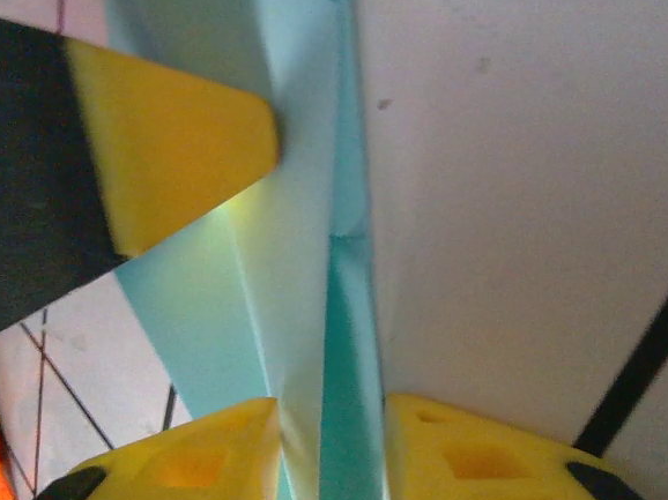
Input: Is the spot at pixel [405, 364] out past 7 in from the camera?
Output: Nope
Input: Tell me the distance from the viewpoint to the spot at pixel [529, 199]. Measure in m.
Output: 0.07 m from the camera.
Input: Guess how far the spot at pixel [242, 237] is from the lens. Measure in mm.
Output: About 114 mm from the camera.
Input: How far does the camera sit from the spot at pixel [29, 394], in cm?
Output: Depth: 24 cm.
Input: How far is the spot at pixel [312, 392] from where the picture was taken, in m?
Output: Depth: 0.11 m.
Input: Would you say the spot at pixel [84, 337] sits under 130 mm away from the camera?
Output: Nope
